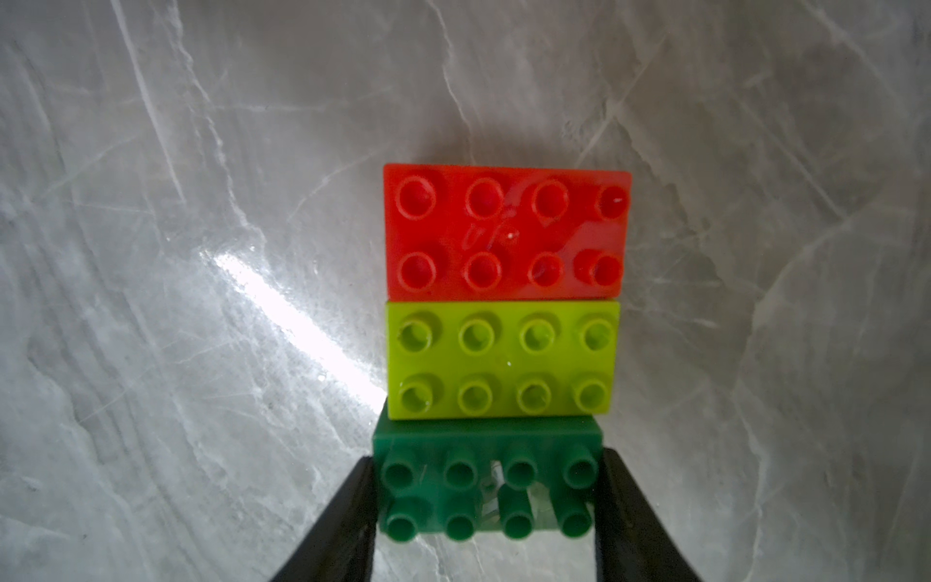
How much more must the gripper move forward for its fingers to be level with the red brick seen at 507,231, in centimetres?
1.8 cm
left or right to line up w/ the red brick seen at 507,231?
right
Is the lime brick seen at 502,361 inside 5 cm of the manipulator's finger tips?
yes
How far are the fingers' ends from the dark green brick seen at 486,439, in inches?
0.6 in
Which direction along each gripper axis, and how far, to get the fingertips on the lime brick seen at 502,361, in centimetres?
right: 1.0 cm, then up: 3.2 cm, then forward: 0.9 cm
